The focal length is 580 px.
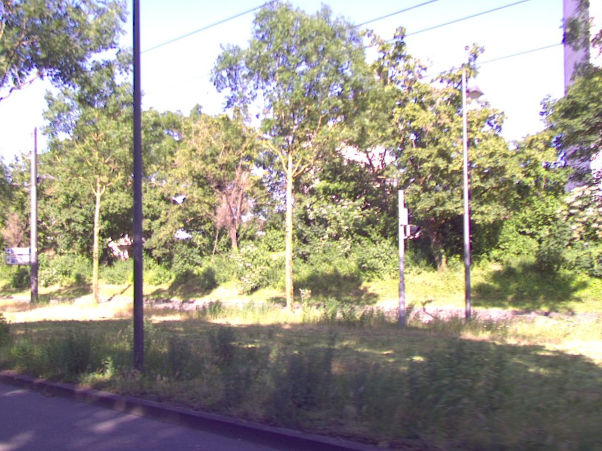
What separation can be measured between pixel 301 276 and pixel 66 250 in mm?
24072

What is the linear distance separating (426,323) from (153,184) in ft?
98.6

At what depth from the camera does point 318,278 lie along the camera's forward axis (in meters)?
29.2

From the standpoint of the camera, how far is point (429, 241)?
29.1 metres

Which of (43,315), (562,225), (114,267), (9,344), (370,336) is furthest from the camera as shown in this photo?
(114,267)

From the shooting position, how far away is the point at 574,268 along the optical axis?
24.0 m

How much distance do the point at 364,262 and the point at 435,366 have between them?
19.9 m

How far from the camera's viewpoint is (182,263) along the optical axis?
36.0m

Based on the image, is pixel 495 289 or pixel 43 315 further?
pixel 495 289

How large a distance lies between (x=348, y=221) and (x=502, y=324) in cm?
1777

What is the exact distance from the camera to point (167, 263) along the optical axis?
129 ft

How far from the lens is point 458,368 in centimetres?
812

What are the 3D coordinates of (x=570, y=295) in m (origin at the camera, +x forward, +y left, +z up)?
(22.41, -9.86, -2.55)

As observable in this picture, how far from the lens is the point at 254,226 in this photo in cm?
3674

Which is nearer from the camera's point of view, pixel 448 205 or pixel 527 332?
pixel 527 332

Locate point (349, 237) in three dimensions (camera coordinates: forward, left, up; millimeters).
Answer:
(31594, -2535, -650)

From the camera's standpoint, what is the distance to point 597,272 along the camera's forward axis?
22988 mm

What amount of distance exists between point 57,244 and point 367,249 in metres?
27.2

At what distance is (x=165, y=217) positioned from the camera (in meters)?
36.9

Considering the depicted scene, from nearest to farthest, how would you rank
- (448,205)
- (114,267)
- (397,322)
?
(397,322), (448,205), (114,267)

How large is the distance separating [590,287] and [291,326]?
1309 cm

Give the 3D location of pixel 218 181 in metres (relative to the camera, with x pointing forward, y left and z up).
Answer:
(40.40, 5.82, 3.01)

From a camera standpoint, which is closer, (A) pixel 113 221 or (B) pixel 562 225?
(B) pixel 562 225
